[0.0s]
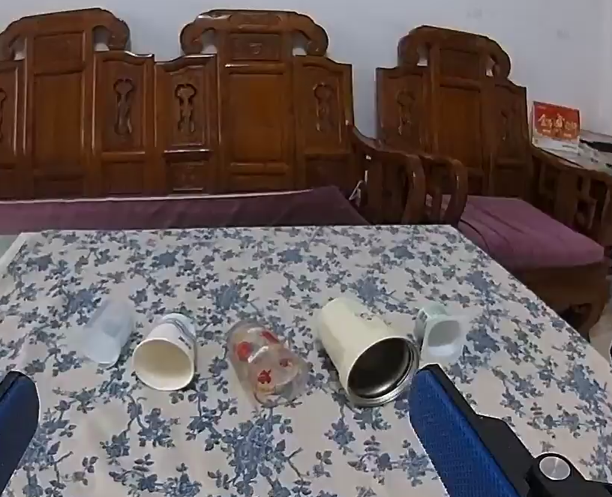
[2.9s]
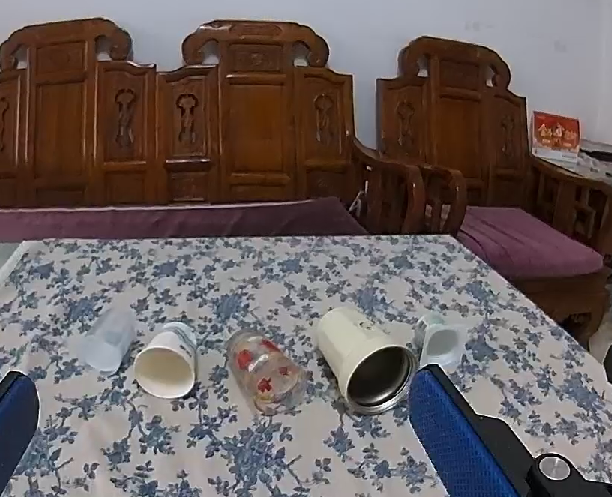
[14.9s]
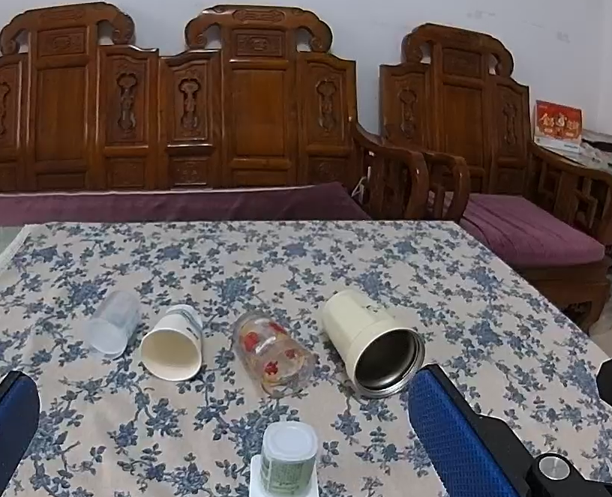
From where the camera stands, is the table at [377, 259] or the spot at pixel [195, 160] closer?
the table at [377, 259]
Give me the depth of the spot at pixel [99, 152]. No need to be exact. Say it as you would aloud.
one hundred forty-seven centimetres
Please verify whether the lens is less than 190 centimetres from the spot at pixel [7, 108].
yes
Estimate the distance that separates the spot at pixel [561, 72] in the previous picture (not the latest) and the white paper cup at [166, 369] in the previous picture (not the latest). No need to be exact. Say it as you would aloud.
two hundred twelve centimetres
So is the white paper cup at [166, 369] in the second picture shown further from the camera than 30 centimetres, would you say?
yes
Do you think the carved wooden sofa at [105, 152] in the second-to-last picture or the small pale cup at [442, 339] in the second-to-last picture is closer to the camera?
the small pale cup
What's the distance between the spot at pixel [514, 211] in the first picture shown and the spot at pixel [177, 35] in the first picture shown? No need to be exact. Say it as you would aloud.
one hundred thirty-eight centimetres
